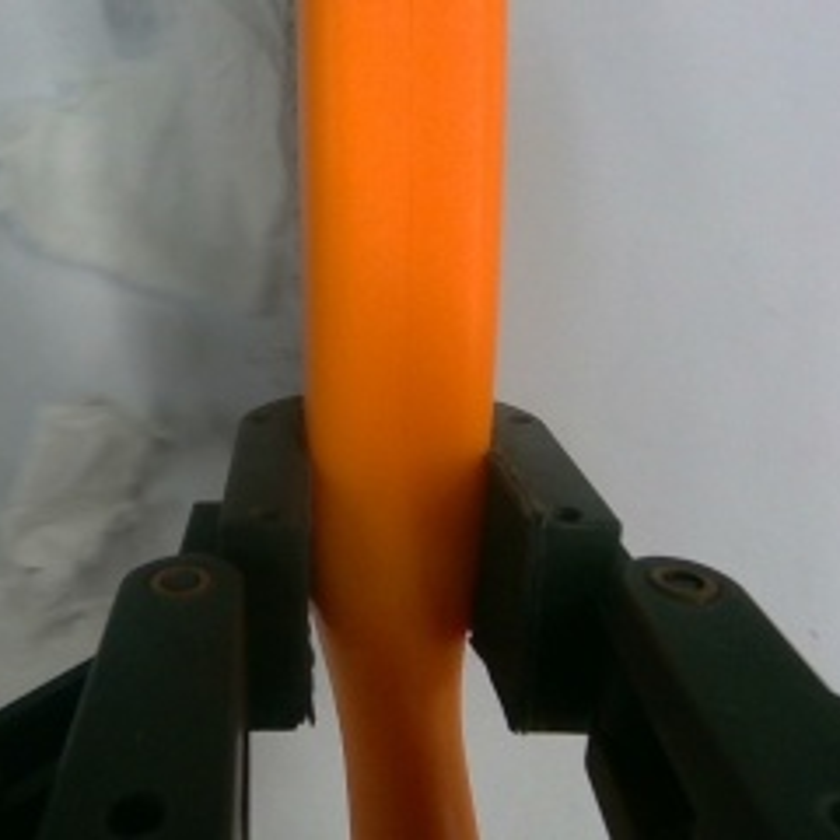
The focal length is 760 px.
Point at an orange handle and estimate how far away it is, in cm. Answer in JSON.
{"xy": [404, 61], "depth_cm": 7.8}
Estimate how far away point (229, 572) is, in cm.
7.3
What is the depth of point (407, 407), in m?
0.09
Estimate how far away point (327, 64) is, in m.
0.08
